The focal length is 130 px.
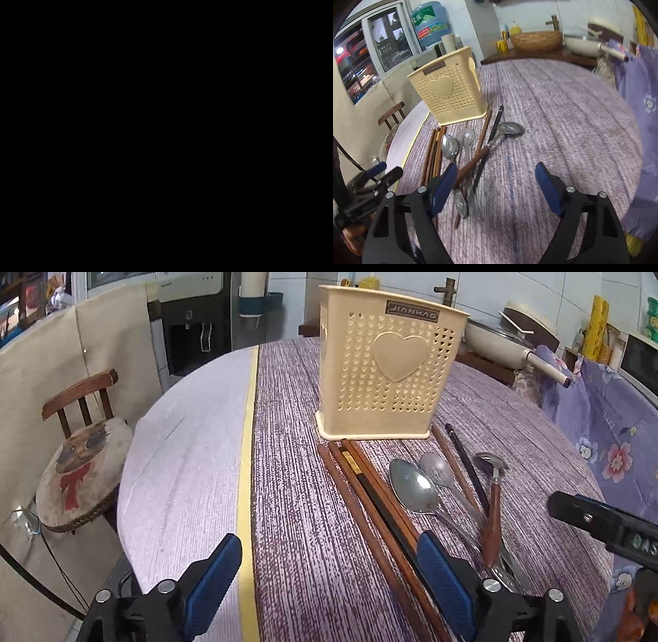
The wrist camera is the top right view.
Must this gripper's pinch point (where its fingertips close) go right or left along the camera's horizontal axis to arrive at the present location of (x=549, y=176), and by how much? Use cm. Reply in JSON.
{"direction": "right", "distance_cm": 4.0}

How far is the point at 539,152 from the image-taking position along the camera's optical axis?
0.181 m

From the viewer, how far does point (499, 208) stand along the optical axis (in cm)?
13.6

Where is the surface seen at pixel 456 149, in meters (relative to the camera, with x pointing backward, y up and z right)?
(-0.221, -0.033, -0.074)

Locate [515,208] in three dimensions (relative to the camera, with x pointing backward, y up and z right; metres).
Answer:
(-0.131, -0.096, 0.023)

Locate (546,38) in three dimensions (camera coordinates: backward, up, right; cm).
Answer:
(-54.0, 54.8, 29.7)

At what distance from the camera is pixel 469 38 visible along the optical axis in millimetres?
752

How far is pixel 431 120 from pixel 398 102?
75.1 centimetres

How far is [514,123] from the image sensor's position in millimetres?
224

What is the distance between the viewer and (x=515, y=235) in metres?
0.106

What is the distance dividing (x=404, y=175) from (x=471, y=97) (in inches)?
9.02

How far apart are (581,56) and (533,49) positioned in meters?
0.299

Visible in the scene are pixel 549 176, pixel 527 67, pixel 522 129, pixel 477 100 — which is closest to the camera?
pixel 549 176

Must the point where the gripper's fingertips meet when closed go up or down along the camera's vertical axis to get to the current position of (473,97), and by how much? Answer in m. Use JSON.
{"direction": "up", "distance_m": 0.106}

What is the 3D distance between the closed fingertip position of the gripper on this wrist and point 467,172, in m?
0.062

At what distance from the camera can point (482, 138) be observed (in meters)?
0.229

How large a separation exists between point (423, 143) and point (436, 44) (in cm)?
74.3

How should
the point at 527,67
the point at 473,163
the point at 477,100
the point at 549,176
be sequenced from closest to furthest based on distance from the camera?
the point at 549,176
the point at 473,163
the point at 477,100
the point at 527,67

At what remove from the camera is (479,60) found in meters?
0.879

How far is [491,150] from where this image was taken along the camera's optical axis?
208mm

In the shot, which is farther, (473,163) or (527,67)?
(527,67)

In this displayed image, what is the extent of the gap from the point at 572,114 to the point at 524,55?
60.4 cm

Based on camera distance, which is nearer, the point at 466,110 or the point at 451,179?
the point at 451,179

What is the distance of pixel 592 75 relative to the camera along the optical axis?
318 mm

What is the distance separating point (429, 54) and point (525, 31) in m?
0.838

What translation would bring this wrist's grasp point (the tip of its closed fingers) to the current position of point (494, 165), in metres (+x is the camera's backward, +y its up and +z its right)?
(-0.057, -0.015, -0.004)

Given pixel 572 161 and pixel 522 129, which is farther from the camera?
pixel 522 129
